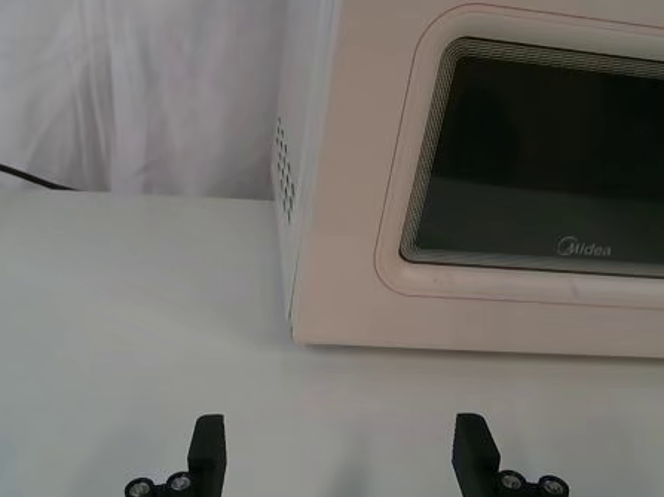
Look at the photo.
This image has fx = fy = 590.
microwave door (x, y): column 584, row 159
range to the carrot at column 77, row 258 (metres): Not found.
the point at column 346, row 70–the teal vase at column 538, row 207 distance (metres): Not found.
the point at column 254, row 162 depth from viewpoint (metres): 0.624
